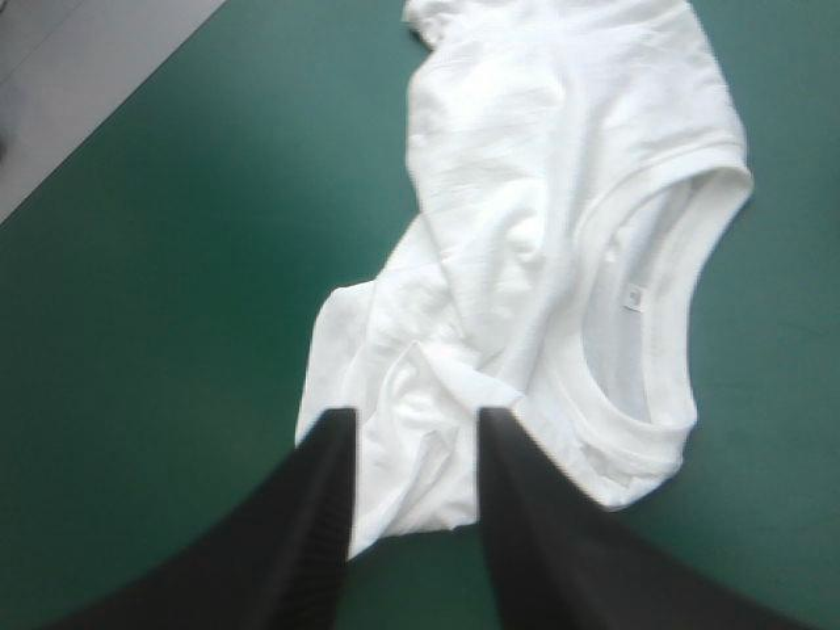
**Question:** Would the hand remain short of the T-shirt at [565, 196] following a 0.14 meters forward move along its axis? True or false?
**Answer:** True

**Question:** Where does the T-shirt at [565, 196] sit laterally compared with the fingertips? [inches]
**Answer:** right by 3.8

